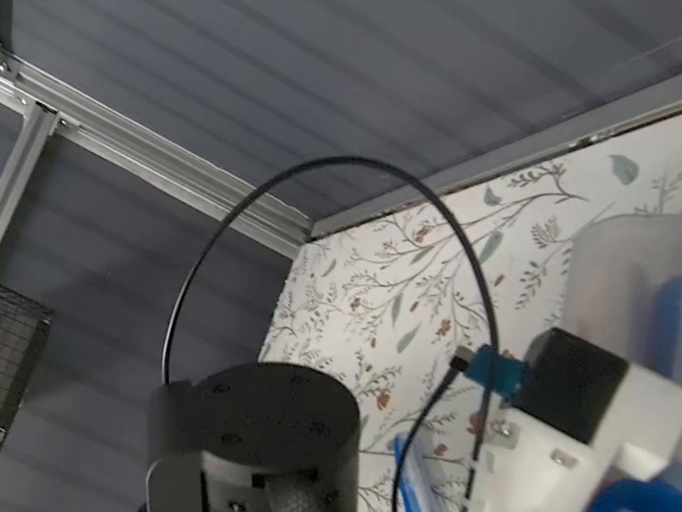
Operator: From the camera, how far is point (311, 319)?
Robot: Approximately 70.3 cm.
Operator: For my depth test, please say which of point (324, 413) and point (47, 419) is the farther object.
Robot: Point (47, 419).
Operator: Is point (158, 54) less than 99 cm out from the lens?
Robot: Yes.
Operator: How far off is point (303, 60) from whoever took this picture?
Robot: Approximately 56.8 cm.
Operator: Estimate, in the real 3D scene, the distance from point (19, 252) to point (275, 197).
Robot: Approximately 34.4 cm.
